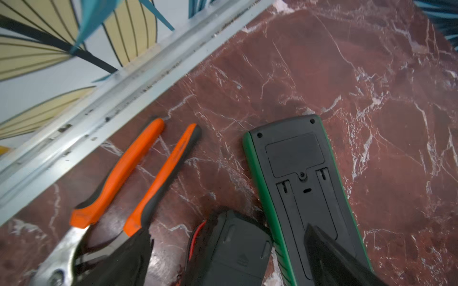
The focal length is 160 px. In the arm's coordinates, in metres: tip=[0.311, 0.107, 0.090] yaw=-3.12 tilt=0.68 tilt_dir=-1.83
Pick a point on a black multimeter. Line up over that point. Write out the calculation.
Black multimeter: at (230, 247)
Going straight down, the gripper lands at: (217, 215)
Error right in the image ≈ 0.011 m
Error up in the image ≈ -0.023 m
Image right, in the arm's axes = (cos(yaw), sin(yaw)) = (cos(-3.12), sin(-3.12)) = (-1.000, -0.022)
Image up, in the arm's axes = (-sin(yaw), cos(yaw)) = (0.022, -1.000)
Move = error right × image right + error up × image up = 0.011 × (-1.000, -0.022) + (-0.023) × (0.022, -1.000) = (-0.012, 0.023) m
New position = tip + move = (0.311, 0.107) + (-0.012, 0.023) = (0.299, 0.130) m
Length of the move = √((-0.012)² + 0.023²) = 0.026 m
Lined up to begin with (within 0.02 m)? 0.026 ≥ 0.02, so no
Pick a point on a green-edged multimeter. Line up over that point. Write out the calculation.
Green-edged multimeter: at (297, 185)
Going straight down, the gripper lands at: (217, 215)
Error right in the image ≈ 0.077 m
Error up in the image ≈ 0.021 m
Image right, in the arm's axes = (cos(yaw), sin(yaw)) = (cos(-3.12), sin(-3.12)) = (-1.000, -0.022)
Image up, in the arm's axes = (-sin(yaw), cos(yaw)) = (0.022, -1.000)
Move = error right × image right + error up × image up = 0.077 × (-1.000, -0.022) + 0.021 × (0.022, -1.000) = (-0.077, -0.023) m
New position = tip + move = (0.311, 0.107) + (-0.077, -0.023) = (0.234, 0.084) m
Length of the move = √((-0.077)² + (-0.023)²) = 0.080 m
Lined up to begin with (within 0.02 m)? 0.080 ≥ 0.02, so no
